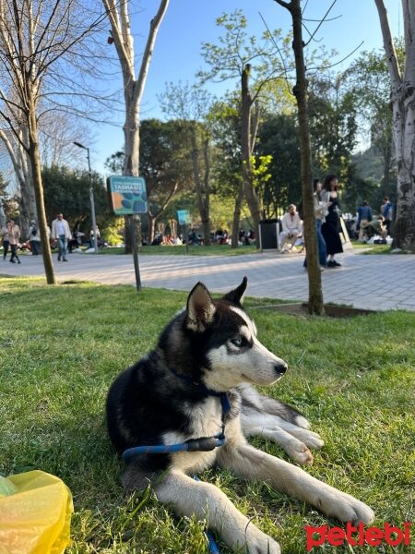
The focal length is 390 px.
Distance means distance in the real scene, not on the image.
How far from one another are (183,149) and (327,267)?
30.3m

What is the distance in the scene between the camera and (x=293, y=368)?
3.74m

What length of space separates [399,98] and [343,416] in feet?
43.6

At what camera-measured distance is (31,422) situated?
2.80 meters

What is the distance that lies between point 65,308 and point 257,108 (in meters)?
20.2

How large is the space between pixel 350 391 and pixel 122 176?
7.12 metres

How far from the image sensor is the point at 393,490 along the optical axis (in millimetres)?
1995

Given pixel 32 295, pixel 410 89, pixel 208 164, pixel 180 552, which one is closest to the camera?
pixel 180 552

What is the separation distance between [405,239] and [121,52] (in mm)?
12942

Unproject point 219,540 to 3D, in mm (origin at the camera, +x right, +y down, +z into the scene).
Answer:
(54, 1149, 1707)

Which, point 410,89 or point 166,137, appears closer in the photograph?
point 410,89

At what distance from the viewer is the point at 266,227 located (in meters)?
19.1

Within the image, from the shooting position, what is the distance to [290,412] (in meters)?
2.75

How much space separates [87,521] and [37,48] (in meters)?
9.33

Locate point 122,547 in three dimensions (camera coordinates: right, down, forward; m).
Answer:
(-0.36, 1.14, 1.66)

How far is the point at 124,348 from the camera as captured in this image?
4.45m

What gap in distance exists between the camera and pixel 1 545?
125cm

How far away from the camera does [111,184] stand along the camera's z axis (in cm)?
853

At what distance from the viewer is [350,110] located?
34.6 meters

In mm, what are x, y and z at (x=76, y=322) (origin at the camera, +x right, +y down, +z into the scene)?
(-2024, 703, 6023)

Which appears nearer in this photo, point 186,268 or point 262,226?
point 186,268

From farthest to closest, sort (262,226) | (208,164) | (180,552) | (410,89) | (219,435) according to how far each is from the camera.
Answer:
(208,164)
(262,226)
(410,89)
(219,435)
(180,552)

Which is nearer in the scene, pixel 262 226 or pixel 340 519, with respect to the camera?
pixel 340 519
